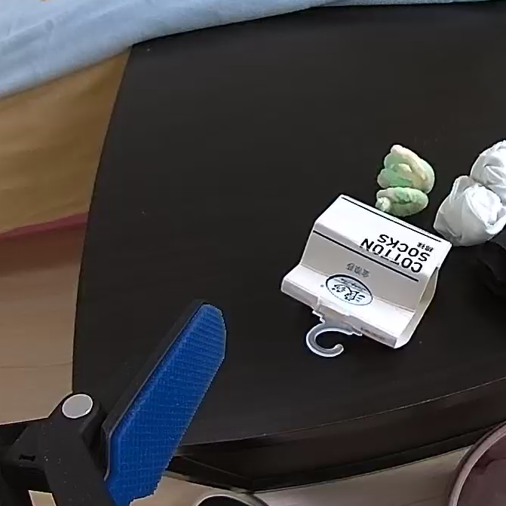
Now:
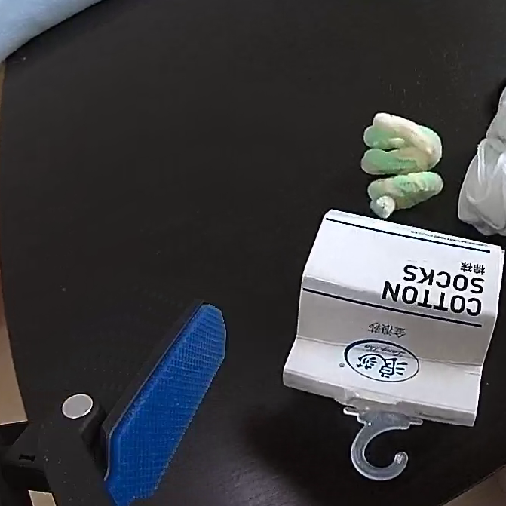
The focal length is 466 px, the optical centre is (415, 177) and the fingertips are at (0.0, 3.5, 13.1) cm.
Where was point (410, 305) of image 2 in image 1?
[376, 256]
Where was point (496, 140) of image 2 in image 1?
[469, 178]
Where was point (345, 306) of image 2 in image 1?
[335, 247]
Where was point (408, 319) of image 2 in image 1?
[372, 265]
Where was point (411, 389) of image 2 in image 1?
[361, 310]
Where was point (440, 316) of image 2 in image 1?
[392, 267]
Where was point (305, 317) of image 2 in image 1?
[307, 252]
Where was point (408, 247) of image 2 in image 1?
[386, 224]
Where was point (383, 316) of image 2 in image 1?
[357, 259]
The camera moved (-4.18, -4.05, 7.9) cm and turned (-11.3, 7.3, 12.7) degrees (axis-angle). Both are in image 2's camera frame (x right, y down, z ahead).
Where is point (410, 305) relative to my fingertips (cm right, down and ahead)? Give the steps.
In image 1: (376, 256)
Lens distortion: small
With the camera's turn undone = (376, 256) rotated by (11.3, -7.3, -12.7) degrees = (325, 178)
Disparity in y = 178 - 305 = -127 px
Pixels from centre = 178 - 177 = 1 px
Depth = (focal length · move down - pixels from centre · move ahead) / disparity = (466 · (-4.05) - 1 · 7.9) / (-127) = (-1887.3 - 7.9) / (-127) = -1895.2 / (-127) = 14.9 cm
Right of the camera = (x - centre x) · depth / focal length = (410 - 415) · 14.9 / 466 = -0.2 cm
Down from the camera = (y - centre y) · depth / focal length = (305 - 177) · 14.9 / 466 = 4.1 cm
Offset = (right, down, depth) - fingertips = (-0.2, 4.1, 14.9) - (0.0, 3.5, 13.1) = (-0.2, 0.6, 1.8) cm
Between the fingers? no
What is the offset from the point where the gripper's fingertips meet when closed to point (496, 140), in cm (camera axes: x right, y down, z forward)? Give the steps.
In image 1: (469, 178)
Lens distortion: small
With the camera's turn undone = (469, 178) rotated by (11.3, -7.3, -12.7) degrees = (399, 80)
Disparity in x = 399 - 496 = -97 px
Pixels from centre = 399 - 415 = -16 px
Depth = (focal length · move right - pixels from centre · move ahead) / disparity = (466 · (-4.18) - (-16) · 7.9) / (-97) = (-1947.88 - (-126.4)) / (-97) = -1821.48 / (-97) = 18.8 cm
Right of the camera = (x - centre x) · depth / focal length = (496 - 415) · 18.8 / 466 = 3.3 cm
Down from the camera = (y - centre y) · depth / focal length = (140 - 177) · 18.8 / 466 = -1.5 cm
Offset = (right, down, depth) - fingertips = (3.3, -1.5, 18.8) - (0.0, 3.5, 13.1) = (3.3, -5.0, 5.7) cm
Between the fingers? no
